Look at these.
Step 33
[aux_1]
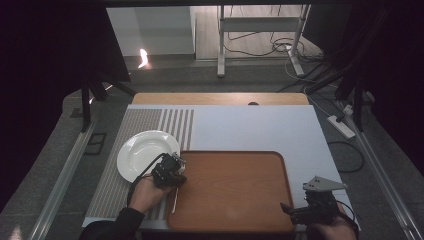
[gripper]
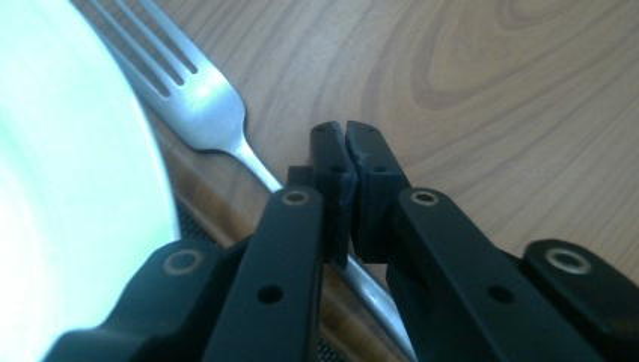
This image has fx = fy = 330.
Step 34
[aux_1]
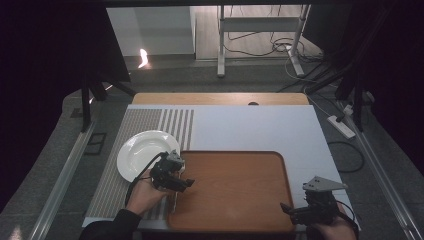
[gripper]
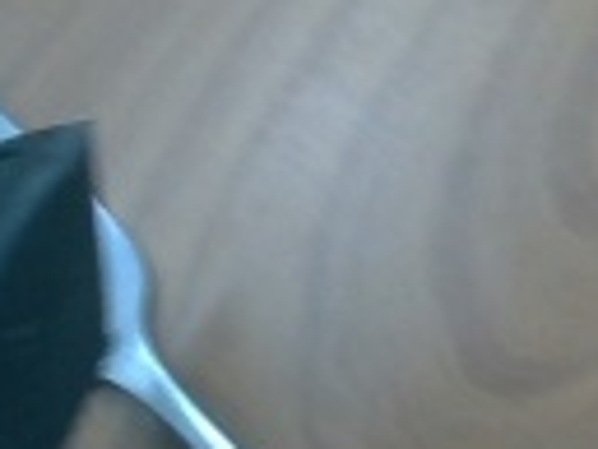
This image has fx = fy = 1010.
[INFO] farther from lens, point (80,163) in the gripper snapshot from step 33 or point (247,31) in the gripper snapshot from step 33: point (247,31) in the gripper snapshot from step 33
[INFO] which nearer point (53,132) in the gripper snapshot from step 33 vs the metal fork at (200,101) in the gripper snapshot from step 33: point (53,132) in the gripper snapshot from step 33
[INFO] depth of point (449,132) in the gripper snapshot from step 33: 4.6 inches
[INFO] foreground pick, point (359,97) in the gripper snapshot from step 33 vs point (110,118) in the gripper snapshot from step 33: point (110,118) in the gripper snapshot from step 33
